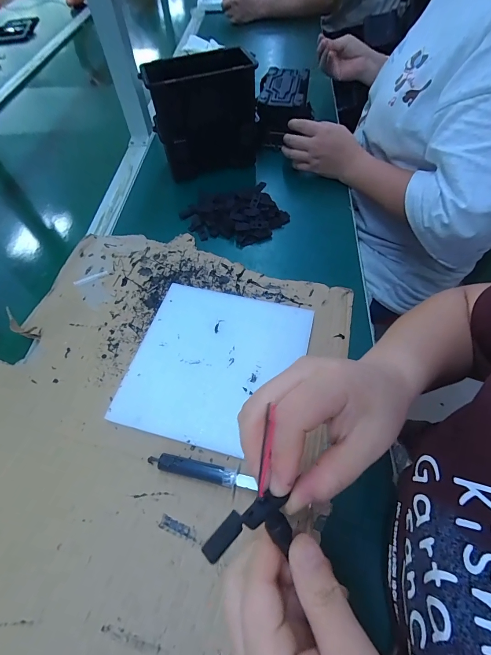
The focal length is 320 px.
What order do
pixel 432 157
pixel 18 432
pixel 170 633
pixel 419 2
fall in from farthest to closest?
pixel 419 2 > pixel 432 157 > pixel 18 432 > pixel 170 633

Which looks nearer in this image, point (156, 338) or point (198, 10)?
point (156, 338)

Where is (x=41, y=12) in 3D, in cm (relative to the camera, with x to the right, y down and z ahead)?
(-81.3, -125.3, 126.5)

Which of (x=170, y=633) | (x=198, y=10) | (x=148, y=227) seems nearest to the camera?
(x=170, y=633)

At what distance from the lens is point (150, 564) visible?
275 mm

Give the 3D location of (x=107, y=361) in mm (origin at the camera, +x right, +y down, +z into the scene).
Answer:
(-173, 42, 396)

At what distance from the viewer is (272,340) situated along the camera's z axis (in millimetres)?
394

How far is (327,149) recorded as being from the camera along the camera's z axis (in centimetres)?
53.0

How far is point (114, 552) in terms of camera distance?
277 millimetres

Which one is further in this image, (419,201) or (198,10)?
(198,10)

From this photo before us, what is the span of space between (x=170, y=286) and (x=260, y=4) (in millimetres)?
1108

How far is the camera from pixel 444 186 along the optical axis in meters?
0.430

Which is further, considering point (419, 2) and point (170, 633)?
point (419, 2)

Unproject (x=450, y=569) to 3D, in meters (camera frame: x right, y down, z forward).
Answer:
(0.117, 0.138, 0.180)

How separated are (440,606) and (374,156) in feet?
1.948

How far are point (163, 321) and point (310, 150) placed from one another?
0.387m

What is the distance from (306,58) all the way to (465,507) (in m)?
1.335

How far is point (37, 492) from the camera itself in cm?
31.4

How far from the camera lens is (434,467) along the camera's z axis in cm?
21.7

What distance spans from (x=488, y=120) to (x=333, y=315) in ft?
0.948

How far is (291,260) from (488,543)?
38.6 cm

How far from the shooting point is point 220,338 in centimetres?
39.8

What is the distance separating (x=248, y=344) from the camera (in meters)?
0.393
